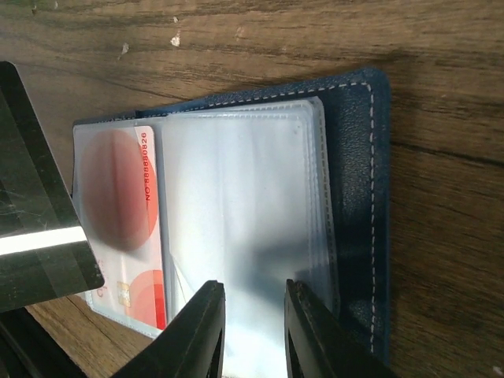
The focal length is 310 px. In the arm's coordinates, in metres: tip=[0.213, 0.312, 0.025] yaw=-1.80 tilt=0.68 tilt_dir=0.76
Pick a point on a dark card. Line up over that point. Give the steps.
Dark card: pixel (39, 197)
Spot straight below the gripper: (261, 296)
Gap right in the picture ≈ -0.071 m
Gap up in the picture ≈ 0.030 m
Picture right, in the arm's axes = (cos(yaw), sin(yaw)) = (cos(-1.80), sin(-1.80)) = (-0.227, -0.974)
Picture up, in the arm's axes = (-sin(yaw), cos(yaw)) = (0.974, -0.227)
Move = gap right × picture right + gap up × picture up = -0.071 × (-0.227, -0.974) + 0.030 × (0.974, -0.227) = (0.045, 0.062) m
Target = tip + move = (0.213, 0.312) + (0.045, 0.062) = (0.258, 0.374) m
Length of the move = √(0.045² + 0.062²) = 0.077 m
Lined up to begin with (within 0.02 m)? 0.077 ≥ 0.02, so no
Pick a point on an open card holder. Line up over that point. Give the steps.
Open card holder: pixel (354, 142)
Spot straight below the gripper: (261, 296)
Gap right in the picture ≈ 0.028 m
Gap up in the picture ≈ 0.048 m
Picture right, in the arm's axes = (cos(yaw), sin(yaw)) = (cos(-1.80), sin(-1.80)) = (-0.227, -0.974)
Picture up, in the arm's axes = (-sin(yaw), cos(yaw)) = (0.974, -0.227)
Move = gap right × picture right + gap up × picture up = 0.028 × (-0.227, -0.974) + 0.048 × (0.974, -0.227) = (0.040, -0.038) m
Target = tip + move = (0.213, 0.312) + (0.040, -0.038) = (0.253, 0.274) m
Length of the move = √(0.040² + (-0.038)²) = 0.055 m
Lined up to begin with (within 0.02 m)? 0.055 ≥ 0.02, so no
